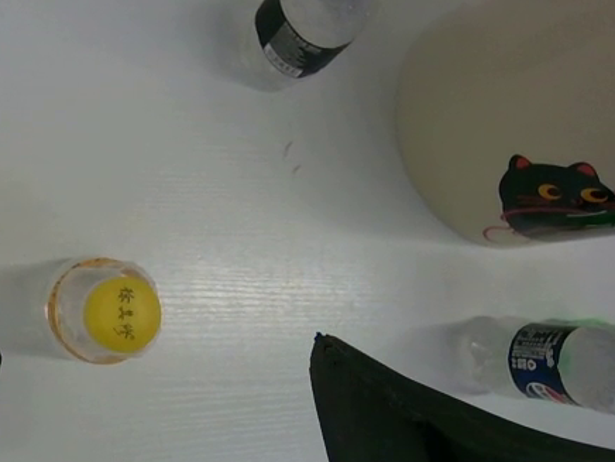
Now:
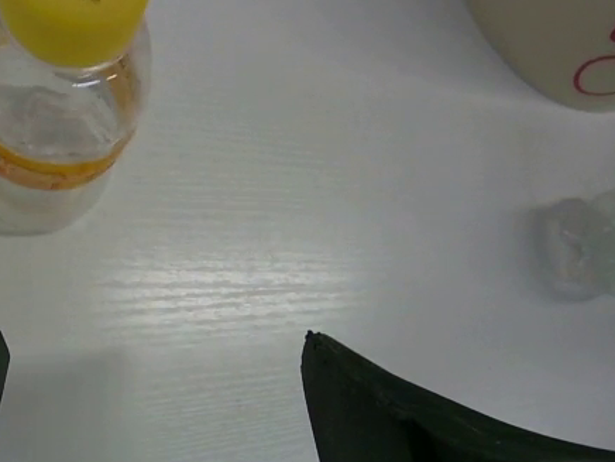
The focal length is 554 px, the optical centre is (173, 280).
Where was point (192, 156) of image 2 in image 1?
[194, 300]
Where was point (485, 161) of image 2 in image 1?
[414, 292]
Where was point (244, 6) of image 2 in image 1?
[237, 189]
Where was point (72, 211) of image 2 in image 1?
hidden
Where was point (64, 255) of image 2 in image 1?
[105, 371]
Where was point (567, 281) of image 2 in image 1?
[473, 380]
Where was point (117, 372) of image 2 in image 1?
[137, 447]
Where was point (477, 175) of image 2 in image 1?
[406, 303]
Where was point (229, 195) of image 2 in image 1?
[218, 327]
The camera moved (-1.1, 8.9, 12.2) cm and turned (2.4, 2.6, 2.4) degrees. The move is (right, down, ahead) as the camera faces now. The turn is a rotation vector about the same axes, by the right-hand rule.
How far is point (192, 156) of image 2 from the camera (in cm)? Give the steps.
In image 1: (194, 300)
Lens distortion: small
Without the rotation = (194, 300) rotated by (-2.4, -2.6, -2.4) degrees = (170, 323)
Parallax in y = 323 - 156 = 167 px
Pixels from centre = 323 - 280 = 43 px
Depth = (focal length * move down - pixels from centre * move ahead) / parallax = (554 * 8.9 - 43 * 12.2) / 167 = (4930.6 - 524.6) / 167 = 4406 / 167 = 26.4 cm
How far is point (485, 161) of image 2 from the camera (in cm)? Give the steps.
In image 1: (414, 292)
Lens distortion: small
Without the rotation = (414, 292) rotated by (-2.4, -2.6, -2.4) degrees = (386, 305)
Parallax in y = 305 - 161 = 144 px
Pixels from centre = 305 - 280 = 25 px
Depth = (focal length * move down - pixels from centre * move ahead) / parallax = (554 * 8.9 - 25 * 12.2) / 144 = (4930.6 - 305) / 144 = 4625.6 / 144 = 32.1 cm
